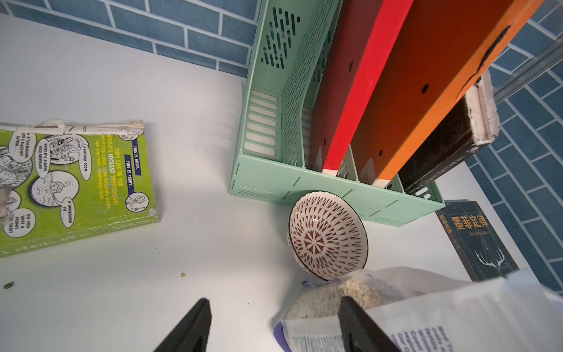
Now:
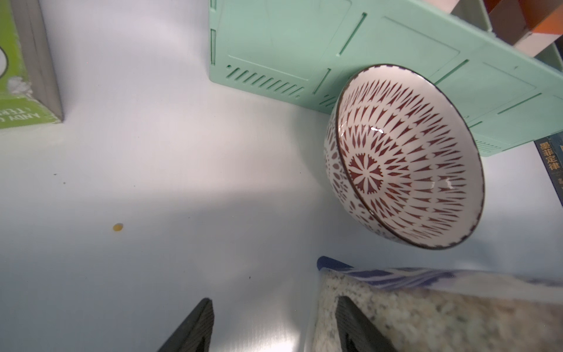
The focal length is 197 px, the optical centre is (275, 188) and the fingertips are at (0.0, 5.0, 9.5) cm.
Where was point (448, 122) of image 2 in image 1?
[351, 215]
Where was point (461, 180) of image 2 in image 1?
[359, 246]
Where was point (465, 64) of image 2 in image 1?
[352, 190]
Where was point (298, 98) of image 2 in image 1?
[275, 200]
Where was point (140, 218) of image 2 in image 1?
[193, 270]
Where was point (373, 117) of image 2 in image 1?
[315, 211]
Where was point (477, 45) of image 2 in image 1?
[353, 185]
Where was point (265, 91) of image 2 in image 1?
[258, 198]
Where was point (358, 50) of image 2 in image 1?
[301, 185]
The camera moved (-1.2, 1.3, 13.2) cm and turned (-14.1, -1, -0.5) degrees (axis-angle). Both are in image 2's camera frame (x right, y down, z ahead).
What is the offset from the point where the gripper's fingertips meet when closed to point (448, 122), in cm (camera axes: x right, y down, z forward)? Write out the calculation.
Same point in image 1: (351, 215)
Lens distortion: small
With the camera's turn undone = (351, 215) rotated by (14.1, 1, 0.5) degrees = (355, 167)
Shift in x = 355 - 448 = -93 px
Pixels from centre = 355 - 275 = 80 px
Depth = (focal length * move right - pixels from centre * move ahead) / shift = (197 * (-1.2) - 80 * 13.2) / (-93) = (-236.4 - 1056) / (-93) = -1292.4 / (-93) = 13.9 cm
Right of the camera: about 12.2 cm
Down from the camera: about -4.4 cm
Offset = (right, down, depth) - fingertips = (12.2, -4.4, 13.9) - (0.0, 5.0, 9.5) = (12.2, -9.4, 4.4) cm
Between the fingers? no
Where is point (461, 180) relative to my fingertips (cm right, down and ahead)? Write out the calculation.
Same point in image 1: (359, 246)
Lens distortion: small
With the camera's turn undone = (359, 246) rotated by (14.1, 1, 0.5) degrees = (359, 197)
Shift in x = 359 - 461 = -102 px
Pixels from centre = 359 - 275 = 84 px
Depth = (focal length * move right - pixels from centre * move ahead) / shift = (197 * (-1.2) - 84 * 13.2) / (-102) = (-236.4 - 1108.8) / (-102) = -1345.2 / (-102) = 13.2 cm
Right of the camera = (x - centre x) * depth / focal length = (461 - 275) * 13.2 / 197 = 12.5 cm
Down from the camera = (y - centre y) * depth / focal length = (180 - 188) * 13.2 / 197 = -0.5 cm
Offset = (right, down, depth) - fingertips = (12.5, -0.5, 13.2) - (0.0, 5.0, 9.5) = (12.5, -5.5, 3.7) cm
Between the fingers? no
